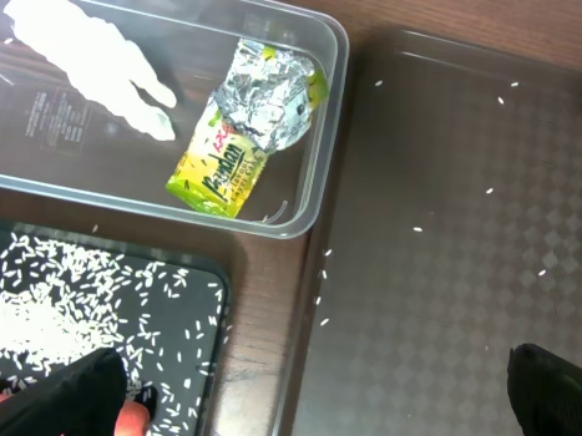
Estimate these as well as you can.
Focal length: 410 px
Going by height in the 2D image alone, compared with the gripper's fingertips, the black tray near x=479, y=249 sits higher.
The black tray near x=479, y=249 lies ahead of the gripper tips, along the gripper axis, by 20.6 cm.
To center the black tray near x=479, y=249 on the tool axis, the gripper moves 12.7 cm right and 8.5 cm down.
